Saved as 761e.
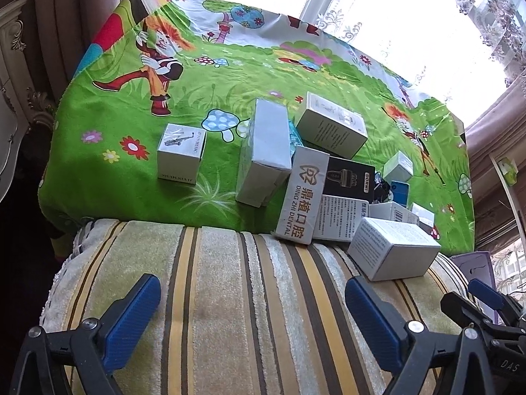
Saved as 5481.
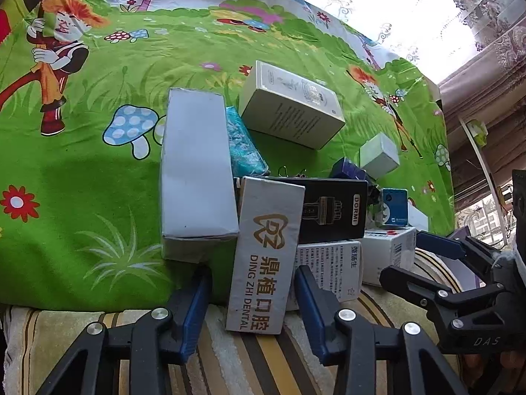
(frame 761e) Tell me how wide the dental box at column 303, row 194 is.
The dental box at column 303, row 194: about 30 mm.
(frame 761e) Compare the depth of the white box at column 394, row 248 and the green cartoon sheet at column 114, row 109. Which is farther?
The green cartoon sheet.
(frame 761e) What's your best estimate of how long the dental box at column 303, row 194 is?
Roughly 80 mm at its longest.
